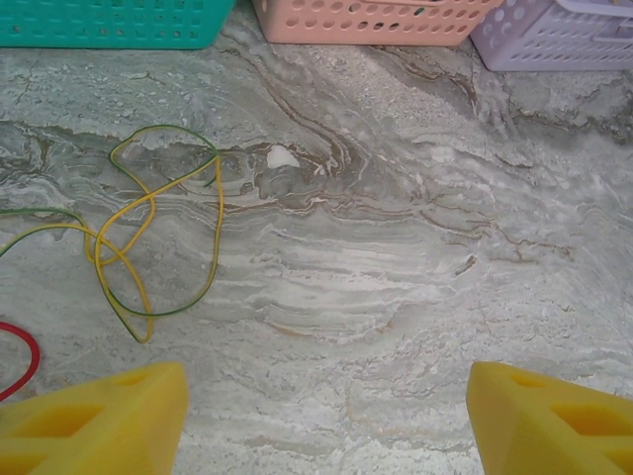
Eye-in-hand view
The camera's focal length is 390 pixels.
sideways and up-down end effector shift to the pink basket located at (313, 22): left by 0.4 inches; up by 3.6 inches
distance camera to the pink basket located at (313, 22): 11.0 inches
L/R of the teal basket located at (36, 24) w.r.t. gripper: left
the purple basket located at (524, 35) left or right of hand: right
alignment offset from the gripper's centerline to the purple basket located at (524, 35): right by 6.5 inches; up by 3.4 inches
